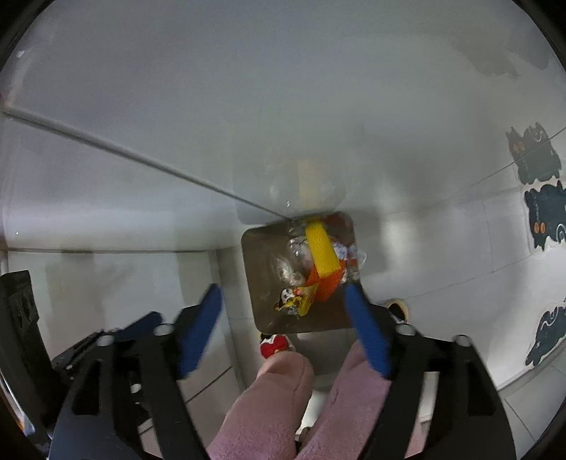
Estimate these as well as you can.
**Question:** What's the distance to the point at (98, 205) from the camera position?
**Answer:** roughly 13.8 cm

**Question:** What's the distance to the point at (294, 293) from the camera position?
**Answer:** roughly 40.8 cm

**Question:** What's the distance to the point at (244, 130) from the camera position?
**Answer:** roughly 9.8 cm

**Question:** What's the distance to the point at (380, 64) from the camera position?
**Answer:** roughly 5.7 cm

**Question:** What's the distance to the point at (231, 105) from the camera position?
**Answer:** roughly 7.7 cm

**Question:** What's the distance to the point at (429, 216) from the camera position?
**Answer:** roughly 58.3 cm

